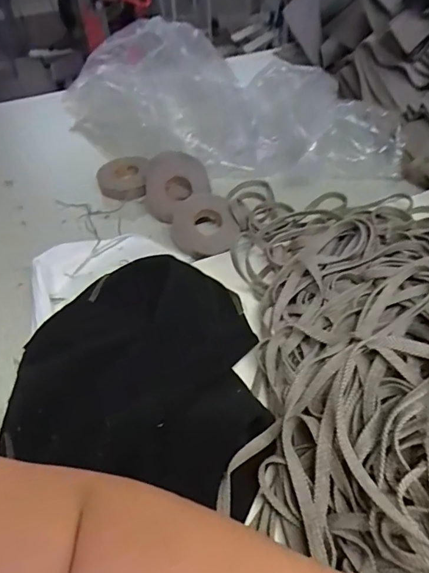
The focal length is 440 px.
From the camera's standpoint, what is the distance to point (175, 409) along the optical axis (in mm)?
407

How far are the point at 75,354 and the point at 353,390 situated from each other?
0.288m

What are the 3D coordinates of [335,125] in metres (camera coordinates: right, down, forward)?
(0.179, -0.238, 0.652)

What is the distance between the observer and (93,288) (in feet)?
1.747

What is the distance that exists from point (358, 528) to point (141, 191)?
538mm

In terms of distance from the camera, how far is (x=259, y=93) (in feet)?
2.318

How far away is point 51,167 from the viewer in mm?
1040

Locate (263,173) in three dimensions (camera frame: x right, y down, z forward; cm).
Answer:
(7.9, -18.1, 70.6)

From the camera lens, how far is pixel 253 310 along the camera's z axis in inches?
20.12

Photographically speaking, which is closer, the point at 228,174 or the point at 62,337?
the point at 62,337

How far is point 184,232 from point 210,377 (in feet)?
0.839

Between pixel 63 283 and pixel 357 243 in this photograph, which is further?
pixel 63 283

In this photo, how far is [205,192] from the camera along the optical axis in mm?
610

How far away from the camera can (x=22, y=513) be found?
0.833 ft

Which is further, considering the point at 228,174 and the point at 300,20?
the point at 300,20

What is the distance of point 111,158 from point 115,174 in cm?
3.7

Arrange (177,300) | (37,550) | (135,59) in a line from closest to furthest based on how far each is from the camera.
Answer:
(37,550)
(177,300)
(135,59)

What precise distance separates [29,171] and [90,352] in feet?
2.469

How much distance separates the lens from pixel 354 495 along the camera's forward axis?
0.321 metres

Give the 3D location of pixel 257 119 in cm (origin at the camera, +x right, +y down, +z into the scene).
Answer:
(7.0, -26.7, 70.5)

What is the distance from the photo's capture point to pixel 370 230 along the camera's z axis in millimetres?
506

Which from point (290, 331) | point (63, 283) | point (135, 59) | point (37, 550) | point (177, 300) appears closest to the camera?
point (37, 550)

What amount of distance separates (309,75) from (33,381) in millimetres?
552
